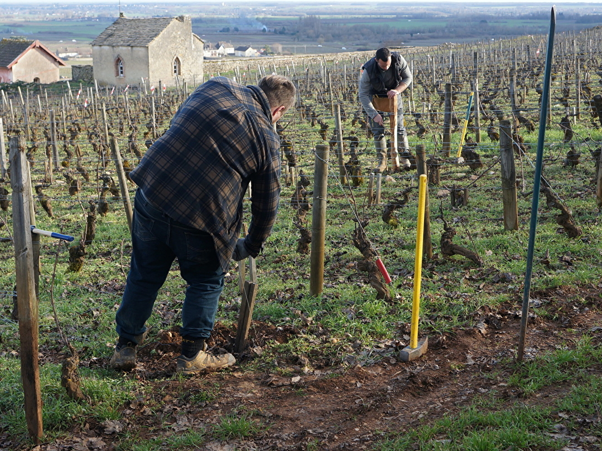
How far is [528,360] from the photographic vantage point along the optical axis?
14.6 ft

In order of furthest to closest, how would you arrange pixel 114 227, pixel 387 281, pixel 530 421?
pixel 114 227 > pixel 387 281 > pixel 530 421

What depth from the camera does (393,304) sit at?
222 inches

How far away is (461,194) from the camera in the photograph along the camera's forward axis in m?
9.21

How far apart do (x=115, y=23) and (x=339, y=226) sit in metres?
43.3

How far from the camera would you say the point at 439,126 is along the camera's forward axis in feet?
56.4

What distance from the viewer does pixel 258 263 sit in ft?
25.0

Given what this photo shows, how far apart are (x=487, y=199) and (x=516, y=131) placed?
3.35 meters

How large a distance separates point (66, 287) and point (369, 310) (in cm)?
342

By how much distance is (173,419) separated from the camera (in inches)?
158

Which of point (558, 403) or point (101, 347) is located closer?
point (558, 403)

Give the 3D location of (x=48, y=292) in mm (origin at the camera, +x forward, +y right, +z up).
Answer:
(6700, -2659, -712)

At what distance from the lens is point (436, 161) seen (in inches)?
405

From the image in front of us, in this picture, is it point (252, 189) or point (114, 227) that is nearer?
point (252, 189)

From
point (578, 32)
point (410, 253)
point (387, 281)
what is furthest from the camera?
point (578, 32)

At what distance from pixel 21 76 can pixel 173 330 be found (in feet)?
169

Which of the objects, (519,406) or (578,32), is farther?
(578,32)

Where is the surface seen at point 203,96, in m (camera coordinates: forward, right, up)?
(4.02, -0.61, 0.81)

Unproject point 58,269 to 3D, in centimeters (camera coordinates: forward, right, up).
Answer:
(767, -293, -53)

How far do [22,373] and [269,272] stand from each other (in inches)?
146

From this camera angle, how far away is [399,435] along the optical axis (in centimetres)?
370

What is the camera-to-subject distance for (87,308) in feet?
20.3

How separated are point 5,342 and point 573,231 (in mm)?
5723
